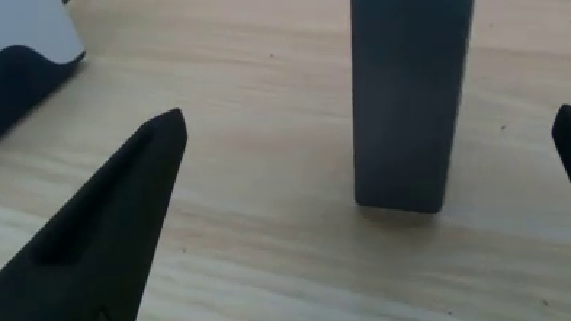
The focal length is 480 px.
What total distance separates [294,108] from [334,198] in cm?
7.4

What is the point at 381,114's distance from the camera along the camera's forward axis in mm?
161

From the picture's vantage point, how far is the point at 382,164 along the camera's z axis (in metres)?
0.179

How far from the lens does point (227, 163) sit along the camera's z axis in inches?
9.72

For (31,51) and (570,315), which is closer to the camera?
(570,315)

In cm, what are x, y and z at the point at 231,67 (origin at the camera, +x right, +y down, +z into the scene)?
(-3.4, -6.0, 31.6)

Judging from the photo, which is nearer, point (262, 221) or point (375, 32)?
point (375, 32)

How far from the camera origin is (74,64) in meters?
0.316

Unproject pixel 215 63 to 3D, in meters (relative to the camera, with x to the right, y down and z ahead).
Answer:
(-0.045, -0.064, 0.323)

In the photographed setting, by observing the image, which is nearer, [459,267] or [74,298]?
[74,298]

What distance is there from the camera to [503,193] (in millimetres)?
206

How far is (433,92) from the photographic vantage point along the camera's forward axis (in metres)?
0.149

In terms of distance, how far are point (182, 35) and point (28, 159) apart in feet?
0.457

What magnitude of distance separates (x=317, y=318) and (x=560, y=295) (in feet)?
0.293

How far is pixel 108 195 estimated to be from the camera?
3.79 inches

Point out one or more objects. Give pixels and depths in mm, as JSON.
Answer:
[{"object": "pump bottle", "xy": [413, 70], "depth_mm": 146}]

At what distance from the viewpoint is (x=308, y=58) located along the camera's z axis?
0.312 metres

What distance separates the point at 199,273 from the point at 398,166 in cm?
9.0
